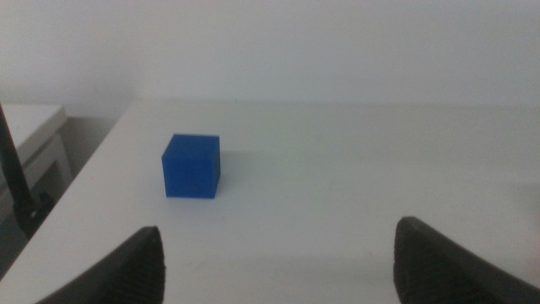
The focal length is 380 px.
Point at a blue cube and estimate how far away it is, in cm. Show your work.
Position in the image: (191, 165)
Edge pixels: (191, 134), (191, 198)
Size in the image = 198 - 134 = 64 px
Real size: about 6.9 cm
Distance = focal length * real size / size in the image = 380 * 6.9 / 64 = 41.0 cm
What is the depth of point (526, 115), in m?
0.623
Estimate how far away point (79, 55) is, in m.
0.617
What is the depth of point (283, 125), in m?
0.581
